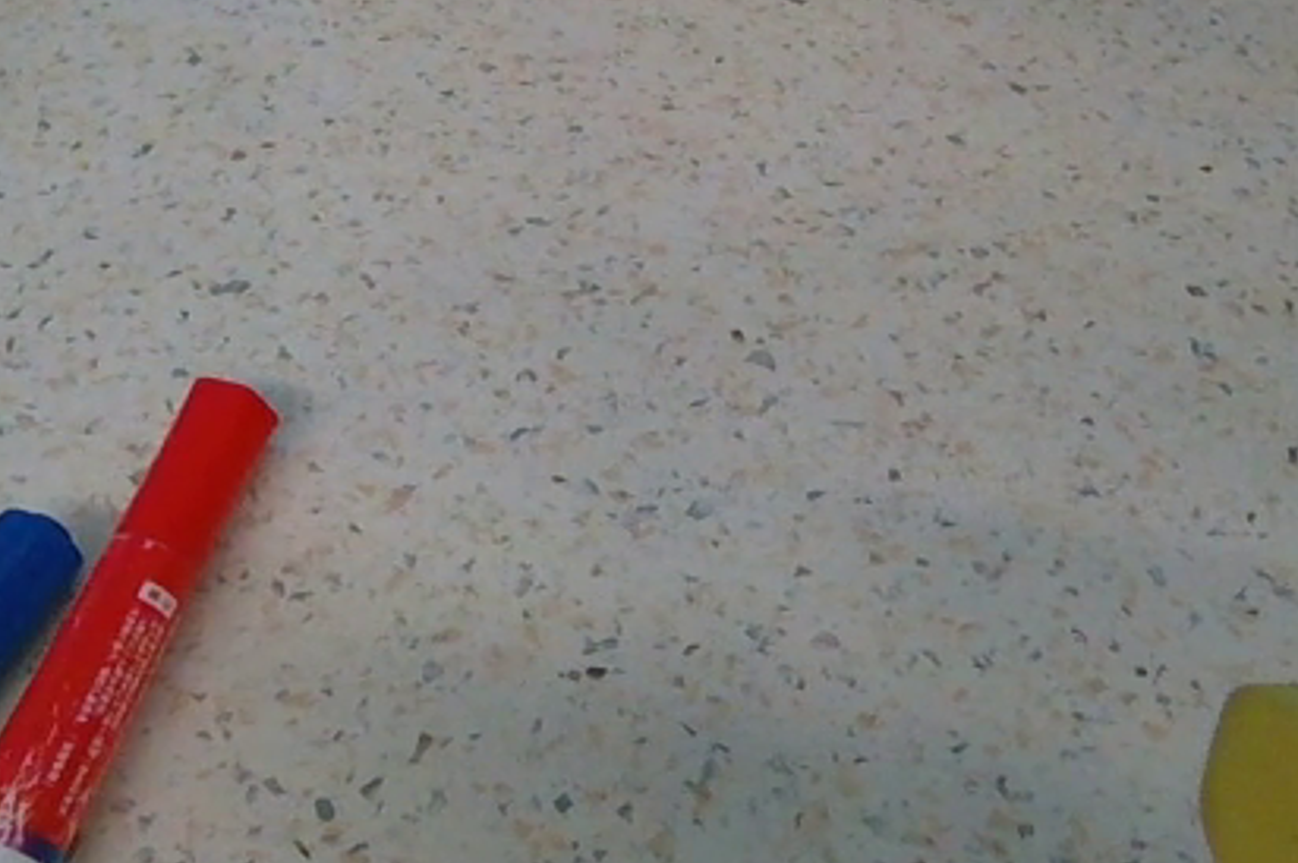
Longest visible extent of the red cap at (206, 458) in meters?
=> 0.028
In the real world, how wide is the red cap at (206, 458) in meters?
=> 0.014
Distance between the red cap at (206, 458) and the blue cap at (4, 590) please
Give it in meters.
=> 0.034
